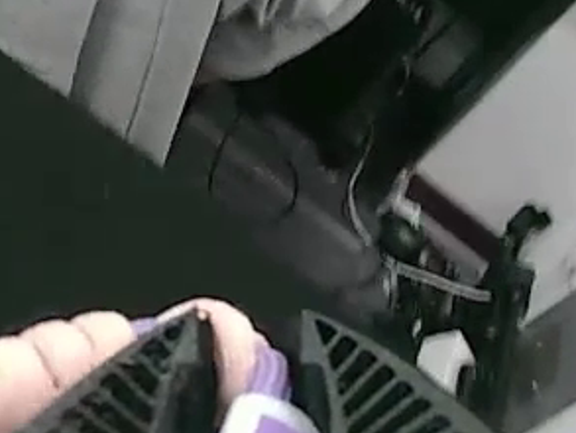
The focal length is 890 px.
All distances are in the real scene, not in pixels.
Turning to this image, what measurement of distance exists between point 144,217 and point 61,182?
1.53 inches

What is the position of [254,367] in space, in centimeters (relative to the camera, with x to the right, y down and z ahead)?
(-0.5, 2.1, 12.6)

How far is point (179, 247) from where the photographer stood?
40.0 centimetres

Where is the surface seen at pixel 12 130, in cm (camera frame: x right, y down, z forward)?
(-11.9, -3.7, 38.9)

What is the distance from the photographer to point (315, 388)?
0.388ft

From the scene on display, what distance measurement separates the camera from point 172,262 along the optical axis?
0.393 meters

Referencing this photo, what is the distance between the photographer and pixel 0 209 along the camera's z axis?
36.6 centimetres

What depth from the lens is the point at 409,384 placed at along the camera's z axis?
11.1 cm

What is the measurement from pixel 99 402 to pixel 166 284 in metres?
0.277

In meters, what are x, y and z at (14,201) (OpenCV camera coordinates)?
(-0.113, -0.006, 0.371)

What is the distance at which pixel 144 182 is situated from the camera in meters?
0.408

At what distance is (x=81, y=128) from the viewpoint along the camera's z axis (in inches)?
16.00

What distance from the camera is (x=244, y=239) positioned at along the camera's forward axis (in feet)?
1.372

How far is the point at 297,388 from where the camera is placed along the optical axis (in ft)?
0.410
